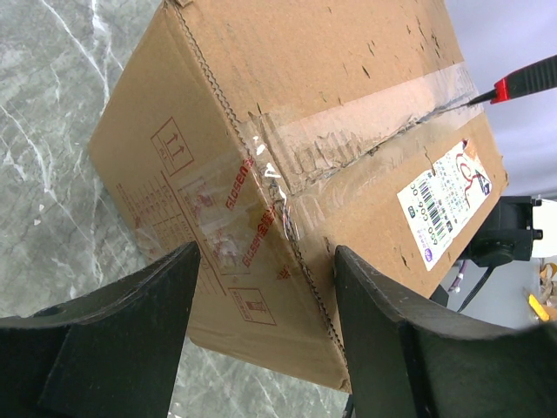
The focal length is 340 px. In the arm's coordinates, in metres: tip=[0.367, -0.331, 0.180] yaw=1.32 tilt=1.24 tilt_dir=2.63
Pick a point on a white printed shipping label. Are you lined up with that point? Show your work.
White printed shipping label: at (439, 202)
Going straight down, the gripper lands at: (263, 251)
Offset right in the image ≈ 0.122 m
Offset up in the image ≈ 0.041 m
Image right, in the arm's axes = (cos(yaw), sin(yaw)) = (cos(1.32), sin(1.32)) = (0.248, 0.969)
Image up, in the arm's axes = (-sin(yaw), cos(yaw)) = (-0.969, 0.248)
Move = offset right × image right + offset up × image up = 0.122 × (0.248, 0.969) + 0.041 × (-0.969, 0.248) = (-0.009, 0.128) m
Target = tip + move = (0.367, -0.331) + (-0.009, 0.128) = (0.358, -0.203) m
Length of the move = √((-0.009)² + 0.128²) = 0.128 m
Lined up (within 0.02 m)? 0.128 ≥ 0.02, so no
